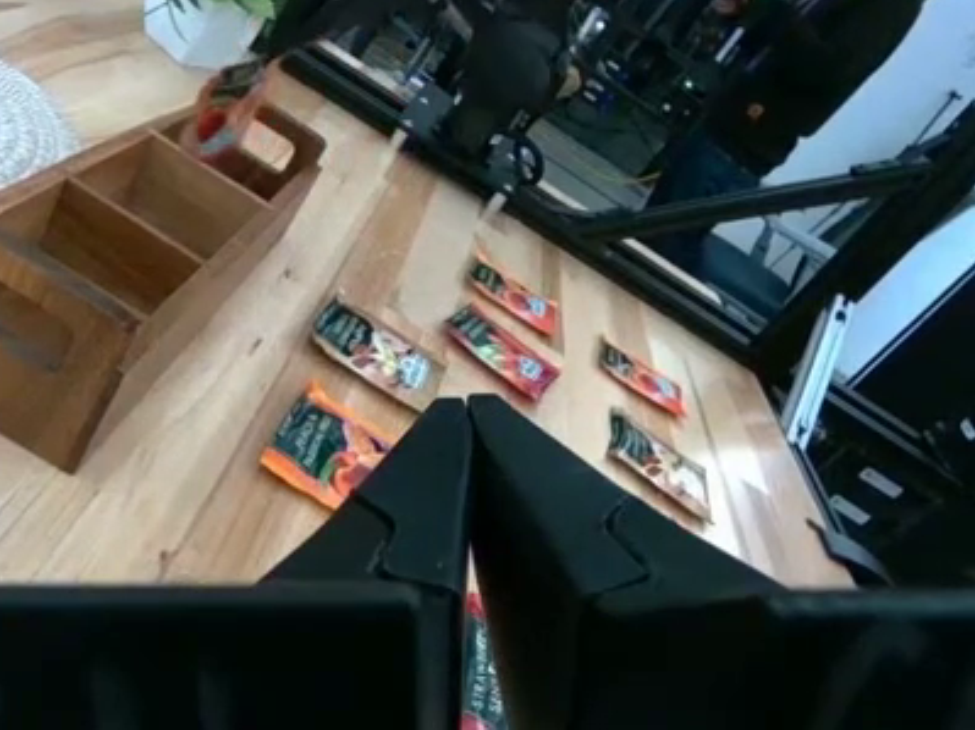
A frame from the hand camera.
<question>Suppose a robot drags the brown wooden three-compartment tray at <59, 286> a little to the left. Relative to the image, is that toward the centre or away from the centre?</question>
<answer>away from the centre</answer>
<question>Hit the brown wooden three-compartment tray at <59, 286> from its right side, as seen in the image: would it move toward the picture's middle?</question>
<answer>no</answer>
